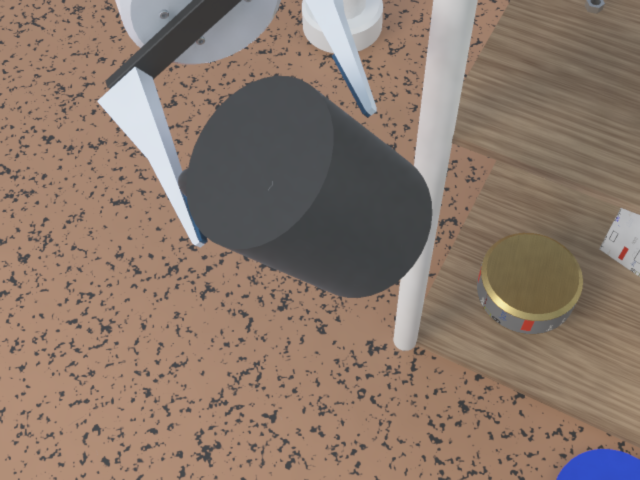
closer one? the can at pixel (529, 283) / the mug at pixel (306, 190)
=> The closer one is the mug.
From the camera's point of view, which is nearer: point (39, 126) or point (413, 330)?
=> That would be point (413, 330).
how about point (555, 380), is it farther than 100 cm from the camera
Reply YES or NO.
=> NO.
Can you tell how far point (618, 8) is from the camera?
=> Roughly 49.2 cm from the viewpoint.
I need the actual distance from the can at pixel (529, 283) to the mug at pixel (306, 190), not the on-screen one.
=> Estimated: 43.5 cm.
